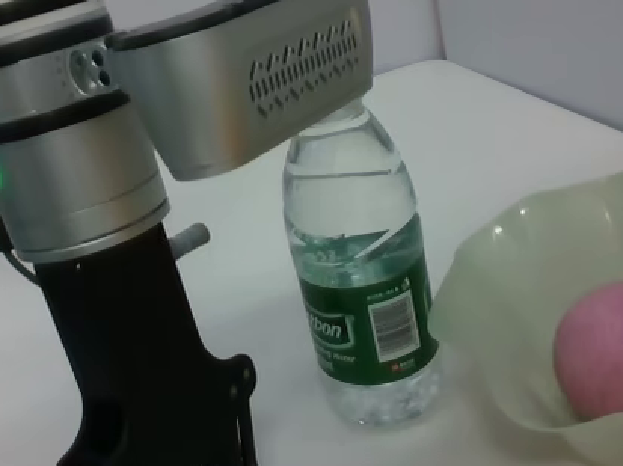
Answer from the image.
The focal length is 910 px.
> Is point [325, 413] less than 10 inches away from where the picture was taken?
No.
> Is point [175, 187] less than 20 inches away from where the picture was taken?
No.
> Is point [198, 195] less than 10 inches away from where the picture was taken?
No.
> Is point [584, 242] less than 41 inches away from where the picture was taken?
Yes.
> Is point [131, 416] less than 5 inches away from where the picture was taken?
No.
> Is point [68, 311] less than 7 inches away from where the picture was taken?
No.
